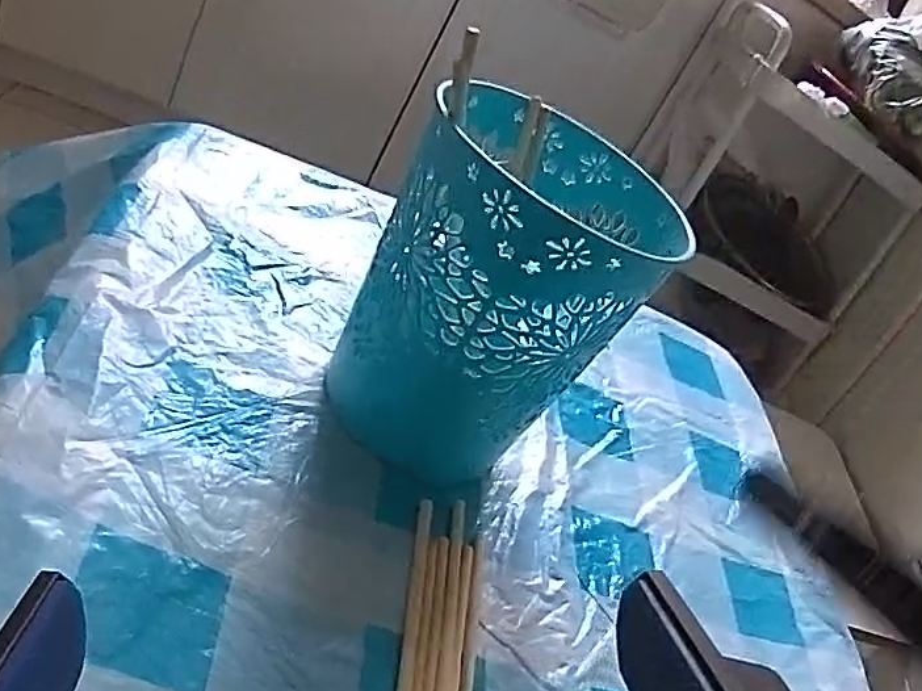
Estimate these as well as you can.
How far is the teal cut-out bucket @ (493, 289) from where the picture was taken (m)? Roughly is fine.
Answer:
0.32 metres
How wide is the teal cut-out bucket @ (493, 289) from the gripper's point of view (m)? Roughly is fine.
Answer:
0.11 metres
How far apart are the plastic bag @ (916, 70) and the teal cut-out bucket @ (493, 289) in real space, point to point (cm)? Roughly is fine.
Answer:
99 centimetres
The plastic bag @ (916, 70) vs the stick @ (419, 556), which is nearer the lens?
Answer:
the stick
